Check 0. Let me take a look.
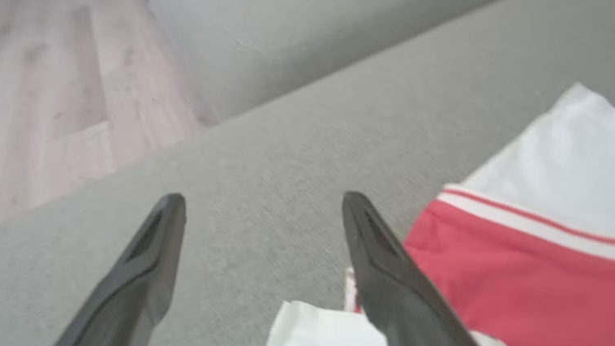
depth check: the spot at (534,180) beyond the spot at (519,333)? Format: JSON {"answer": true}
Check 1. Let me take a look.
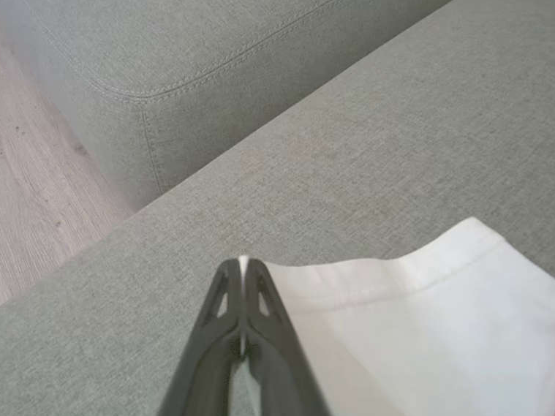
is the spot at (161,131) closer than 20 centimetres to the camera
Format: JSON {"answer": false}
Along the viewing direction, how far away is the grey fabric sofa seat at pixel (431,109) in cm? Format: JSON {"answer_cm": 22.8}
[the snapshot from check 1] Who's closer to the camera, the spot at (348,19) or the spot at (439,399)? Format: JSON {"answer": "spot at (439,399)"}
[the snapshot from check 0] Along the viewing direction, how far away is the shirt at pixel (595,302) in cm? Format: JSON {"answer_cm": 17.7}
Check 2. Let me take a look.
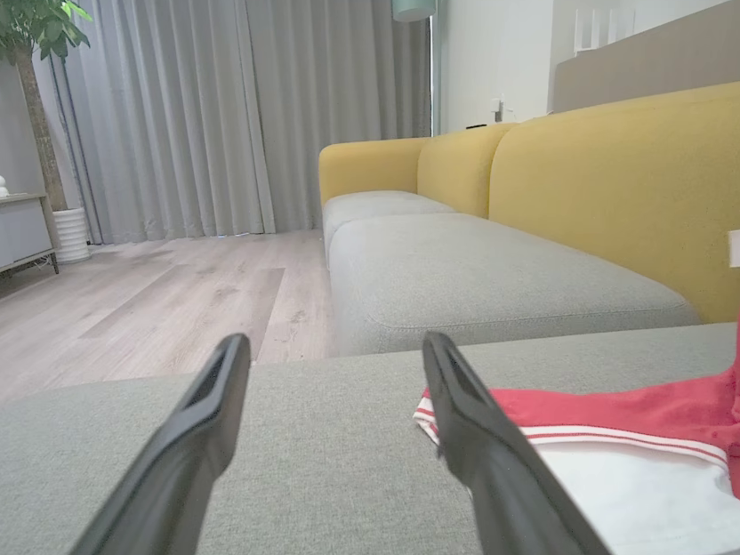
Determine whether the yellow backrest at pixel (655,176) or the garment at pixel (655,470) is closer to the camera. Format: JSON {"answer": "garment"}
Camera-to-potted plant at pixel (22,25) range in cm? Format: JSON {"answer_cm": 245.8}
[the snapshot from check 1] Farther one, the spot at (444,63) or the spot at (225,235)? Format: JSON {"answer": "spot at (444,63)"}
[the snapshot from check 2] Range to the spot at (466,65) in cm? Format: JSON {"answer_cm": 278.0}
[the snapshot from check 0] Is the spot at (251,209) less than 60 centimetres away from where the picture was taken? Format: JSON {"answer": true}
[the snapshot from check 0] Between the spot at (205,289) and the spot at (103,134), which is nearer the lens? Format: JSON {"answer": "spot at (205,289)"}
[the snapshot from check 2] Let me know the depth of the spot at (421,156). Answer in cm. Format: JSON {"answer_cm": 273.9}
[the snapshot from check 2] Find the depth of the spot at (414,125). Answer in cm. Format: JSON {"answer_cm": 365.1}
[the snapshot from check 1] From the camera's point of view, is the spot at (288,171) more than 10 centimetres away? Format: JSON {"answer": true}
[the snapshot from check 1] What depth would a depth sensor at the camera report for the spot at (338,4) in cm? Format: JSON {"answer_cm": 39.0}
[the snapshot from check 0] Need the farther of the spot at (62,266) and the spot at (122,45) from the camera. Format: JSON {"answer": "spot at (122,45)"}
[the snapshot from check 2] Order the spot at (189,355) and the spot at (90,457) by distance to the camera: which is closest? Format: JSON {"answer": "spot at (90,457)"}
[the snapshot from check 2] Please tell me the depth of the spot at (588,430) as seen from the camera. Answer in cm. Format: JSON {"answer_cm": 27.4}
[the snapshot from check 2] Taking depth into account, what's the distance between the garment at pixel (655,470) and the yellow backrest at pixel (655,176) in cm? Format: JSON {"answer_cm": 78.7}
